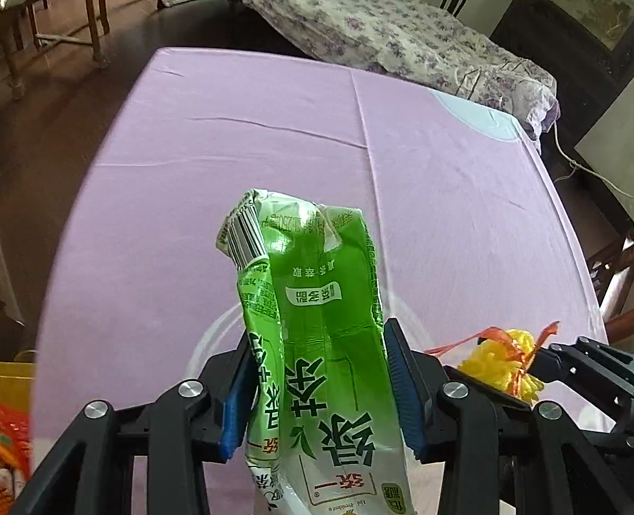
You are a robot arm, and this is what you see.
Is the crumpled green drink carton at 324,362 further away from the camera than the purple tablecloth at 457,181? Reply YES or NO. NO.
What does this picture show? A black robotic gripper holds a crumpled green and white carton with Chinese writing over a table covered in a light purple cloth.
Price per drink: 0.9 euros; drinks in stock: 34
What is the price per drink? The price per drink is 0.9 euros.
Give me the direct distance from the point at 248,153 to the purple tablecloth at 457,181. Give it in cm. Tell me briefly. Straight line: 18.7 cm.
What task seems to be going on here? Picking up a crumpled carton
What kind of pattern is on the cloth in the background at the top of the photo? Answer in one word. Floral
